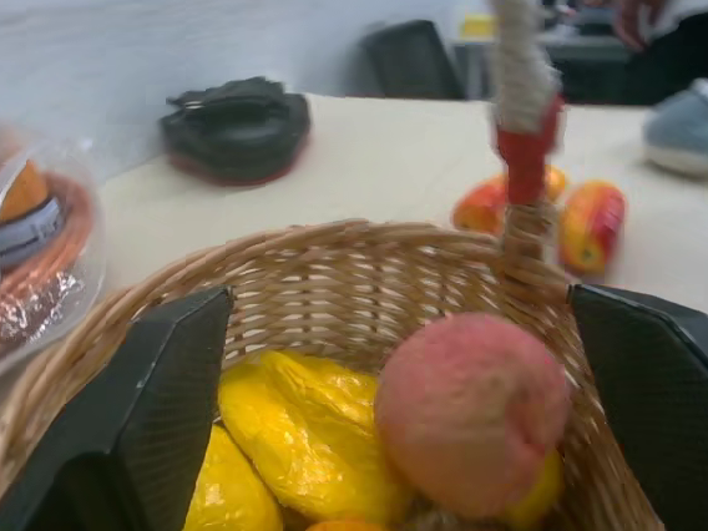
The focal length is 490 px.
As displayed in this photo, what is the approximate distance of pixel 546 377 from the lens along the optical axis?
0.522 ft

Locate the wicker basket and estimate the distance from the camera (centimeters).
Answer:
[320,266], 23.2 centimeters

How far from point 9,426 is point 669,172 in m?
0.562

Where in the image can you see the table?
(359, 152)

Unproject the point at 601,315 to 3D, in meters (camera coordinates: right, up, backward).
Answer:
(0.046, -0.010, -0.093)

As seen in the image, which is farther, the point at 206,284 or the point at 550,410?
the point at 206,284

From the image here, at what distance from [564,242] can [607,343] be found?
266mm

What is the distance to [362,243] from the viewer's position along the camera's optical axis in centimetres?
22.3

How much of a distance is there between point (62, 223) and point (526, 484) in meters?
0.309

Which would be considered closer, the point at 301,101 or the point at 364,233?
the point at 364,233

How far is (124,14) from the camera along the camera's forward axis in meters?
0.597

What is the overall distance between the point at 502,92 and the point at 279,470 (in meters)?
0.157

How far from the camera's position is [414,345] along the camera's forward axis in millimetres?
181

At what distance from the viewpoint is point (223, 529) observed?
170 millimetres

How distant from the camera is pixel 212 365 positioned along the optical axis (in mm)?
89

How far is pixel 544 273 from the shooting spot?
0.185 metres

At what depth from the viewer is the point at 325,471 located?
0.188 meters

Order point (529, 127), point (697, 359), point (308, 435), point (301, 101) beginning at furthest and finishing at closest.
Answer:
point (301, 101), point (308, 435), point (529, 127), point (697, 359)

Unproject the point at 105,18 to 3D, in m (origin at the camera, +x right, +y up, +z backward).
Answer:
(-0.300, 0.299, -0.580)

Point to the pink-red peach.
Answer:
(471, 410)
